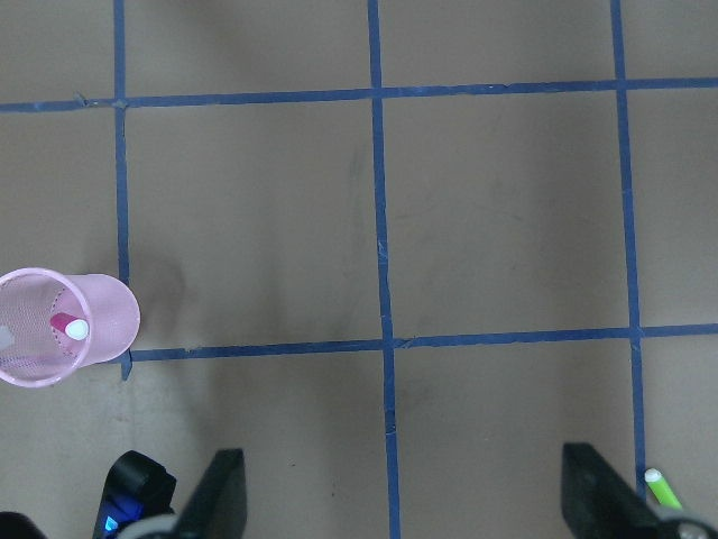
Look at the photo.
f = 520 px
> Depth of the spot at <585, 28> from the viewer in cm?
50.2
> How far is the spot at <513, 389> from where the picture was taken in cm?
49.5
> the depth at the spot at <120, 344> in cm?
45.3
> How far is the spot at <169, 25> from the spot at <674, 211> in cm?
51.4
